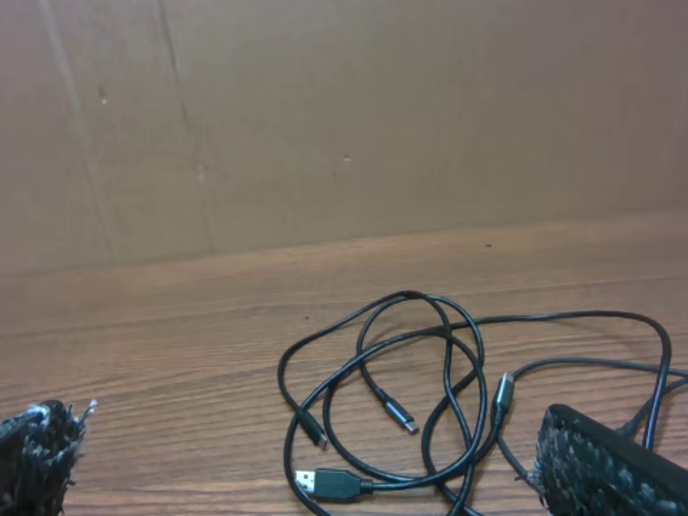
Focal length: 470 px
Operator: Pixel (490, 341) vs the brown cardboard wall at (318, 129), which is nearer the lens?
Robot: pixel (490, 341)
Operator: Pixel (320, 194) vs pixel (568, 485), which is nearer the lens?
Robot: pixel (568, 485)
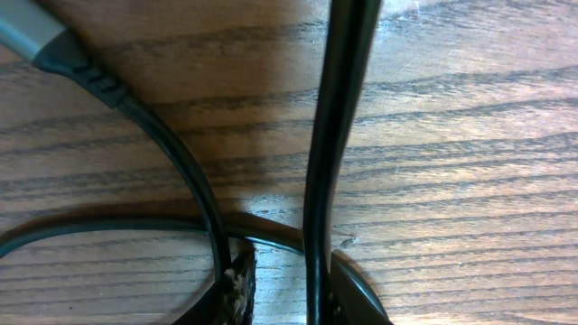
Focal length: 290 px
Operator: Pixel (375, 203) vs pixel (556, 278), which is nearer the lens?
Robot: pixel (375, 203)
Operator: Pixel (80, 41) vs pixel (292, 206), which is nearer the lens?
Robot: pixel (80, 41)
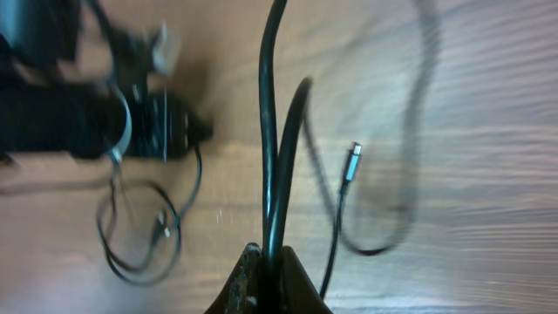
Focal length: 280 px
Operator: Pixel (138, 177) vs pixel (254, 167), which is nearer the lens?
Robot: pixel (254, 167)
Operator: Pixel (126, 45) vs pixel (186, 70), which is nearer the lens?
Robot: pixel (126, 45)
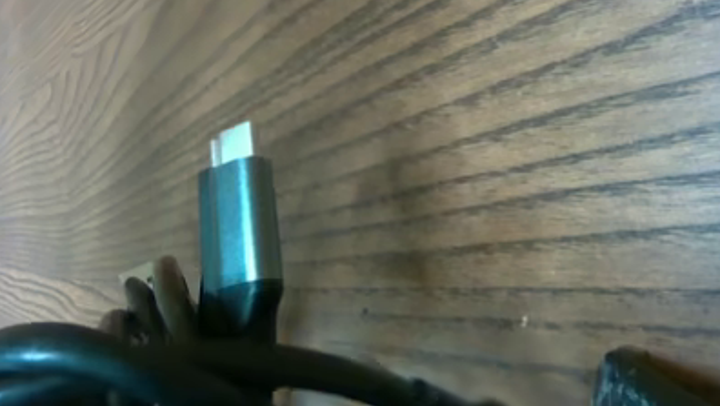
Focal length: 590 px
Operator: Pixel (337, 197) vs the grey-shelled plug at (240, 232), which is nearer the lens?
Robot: the grey-shelled plug at (240, 232)
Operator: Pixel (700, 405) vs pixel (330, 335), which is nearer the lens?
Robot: pixel (700, 405)
